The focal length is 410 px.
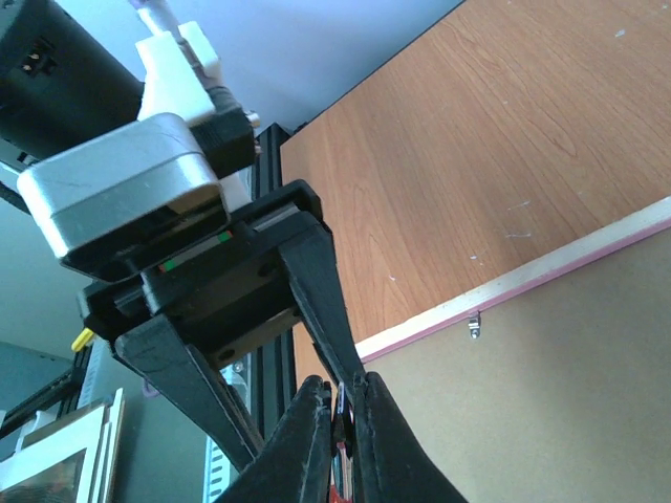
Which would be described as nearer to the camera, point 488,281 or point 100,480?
point 488,281

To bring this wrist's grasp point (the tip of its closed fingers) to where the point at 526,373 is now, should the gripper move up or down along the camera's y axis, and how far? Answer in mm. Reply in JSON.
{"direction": "down", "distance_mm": 55}

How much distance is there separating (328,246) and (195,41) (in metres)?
0.081

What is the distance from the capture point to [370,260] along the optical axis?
0.438 meters

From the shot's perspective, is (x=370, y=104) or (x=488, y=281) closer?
(x=488, y=281)

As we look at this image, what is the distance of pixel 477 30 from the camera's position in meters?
0.502

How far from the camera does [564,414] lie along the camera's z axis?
0.262 metres

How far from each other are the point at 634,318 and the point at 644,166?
0.120 meters

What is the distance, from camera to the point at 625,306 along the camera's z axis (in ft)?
0.880

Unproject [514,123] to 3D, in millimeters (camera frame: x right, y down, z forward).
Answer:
(176, -124, 400)

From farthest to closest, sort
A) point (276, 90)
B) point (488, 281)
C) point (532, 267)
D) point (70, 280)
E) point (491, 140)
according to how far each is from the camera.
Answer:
point (70, 280) → point (276, 90) → point (491, 140) → point (488, 281) → point (532, 267)

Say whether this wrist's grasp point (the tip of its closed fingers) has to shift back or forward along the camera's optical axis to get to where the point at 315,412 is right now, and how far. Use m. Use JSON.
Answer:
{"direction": "back", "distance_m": 0.022}

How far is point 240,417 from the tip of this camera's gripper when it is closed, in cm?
6.5

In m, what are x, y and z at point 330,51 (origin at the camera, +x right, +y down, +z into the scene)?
(-0.007, -0.316, 0.652)

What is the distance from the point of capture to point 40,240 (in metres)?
0.935

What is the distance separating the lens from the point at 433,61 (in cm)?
53.0

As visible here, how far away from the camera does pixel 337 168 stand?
558mm

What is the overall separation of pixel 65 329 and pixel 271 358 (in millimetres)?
1071

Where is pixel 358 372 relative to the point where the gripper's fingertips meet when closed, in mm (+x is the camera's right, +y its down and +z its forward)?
(6, 9, 44)

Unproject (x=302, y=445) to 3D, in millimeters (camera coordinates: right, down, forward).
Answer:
(-5, 30, 63)

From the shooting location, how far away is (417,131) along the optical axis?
0.485m

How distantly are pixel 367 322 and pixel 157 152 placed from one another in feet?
1.070

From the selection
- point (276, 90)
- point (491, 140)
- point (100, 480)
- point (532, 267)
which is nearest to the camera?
point (532, 267)

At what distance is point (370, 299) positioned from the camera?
41.4cm

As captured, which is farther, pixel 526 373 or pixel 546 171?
pixel 546 171

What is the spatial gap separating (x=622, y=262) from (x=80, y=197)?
1.045 feet

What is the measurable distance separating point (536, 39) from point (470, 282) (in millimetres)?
283
